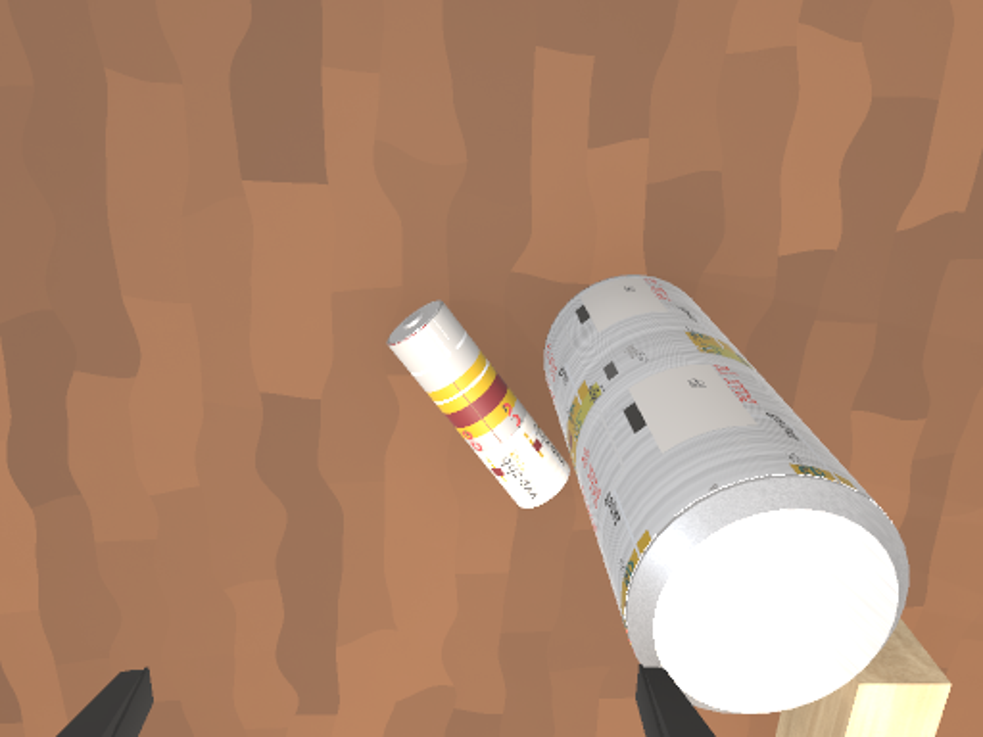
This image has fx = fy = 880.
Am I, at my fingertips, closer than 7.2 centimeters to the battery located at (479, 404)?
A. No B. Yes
A.
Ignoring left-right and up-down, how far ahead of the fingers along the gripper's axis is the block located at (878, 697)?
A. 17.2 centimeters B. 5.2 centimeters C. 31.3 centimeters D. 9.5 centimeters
D.
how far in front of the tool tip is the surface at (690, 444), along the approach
2.0 centimeters
